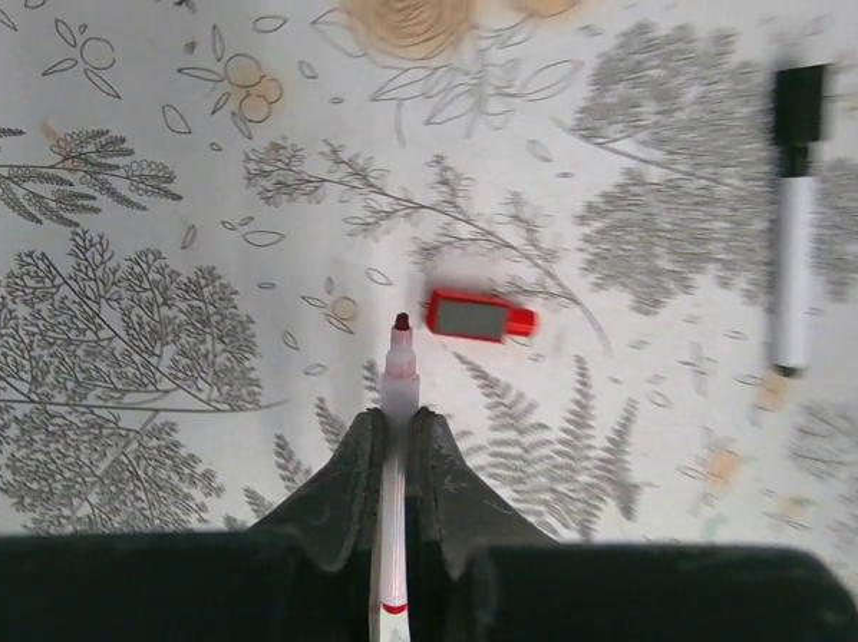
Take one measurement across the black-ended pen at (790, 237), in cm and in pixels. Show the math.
True size ≈ 10.2 cm
Edge pixels: (782, 374), (800, 68)
Size in the image = √((800 - 782)² + (374 - 68)²) = 307 px
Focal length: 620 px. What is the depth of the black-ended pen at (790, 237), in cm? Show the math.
Depth = focal length × true size / size in the image = 620 × 10.2 / 307 = 20.6 cm
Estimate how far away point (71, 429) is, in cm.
18.4
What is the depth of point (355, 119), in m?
0.176
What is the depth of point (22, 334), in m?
0.174
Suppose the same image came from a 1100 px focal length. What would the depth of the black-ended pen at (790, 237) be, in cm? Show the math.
Depth = focal length × true size / size in the image = 1100 × 10.2 / 307 = 36.5 cm
